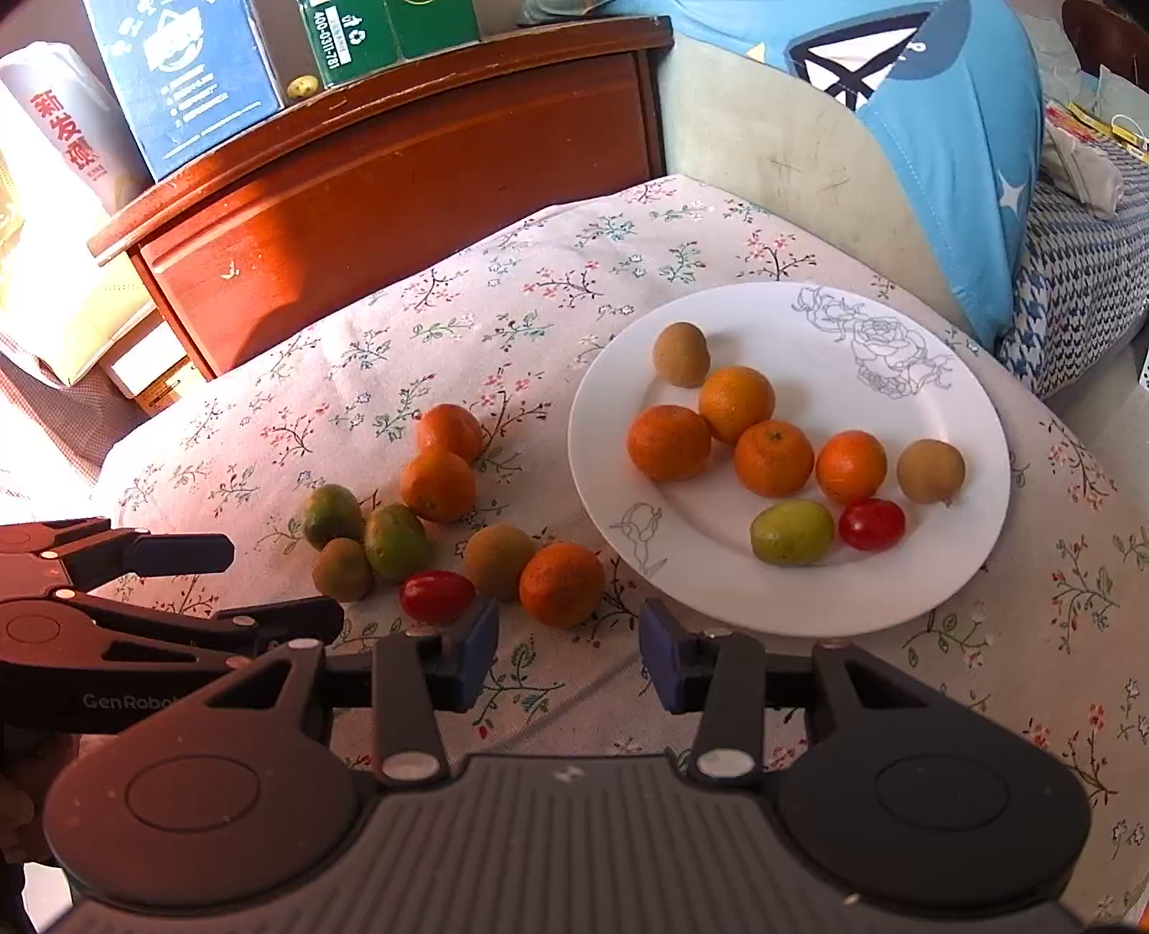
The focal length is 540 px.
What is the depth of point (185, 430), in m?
0.339
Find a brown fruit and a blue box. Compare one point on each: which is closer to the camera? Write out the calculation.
Brown fruit: at (680, 355), depth ~ 23.9 cm
Blue box: at (209, 98), depth ~ 28.6 cm
Comparison: 23.9 < 28.6
Closer to the camera: brown fruit
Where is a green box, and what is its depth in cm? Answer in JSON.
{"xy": [357, 47], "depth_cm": 25.0}
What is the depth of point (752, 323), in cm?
26.6
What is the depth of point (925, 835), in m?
0.037
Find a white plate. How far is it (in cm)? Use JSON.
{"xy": [844, 361], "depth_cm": 24.1}
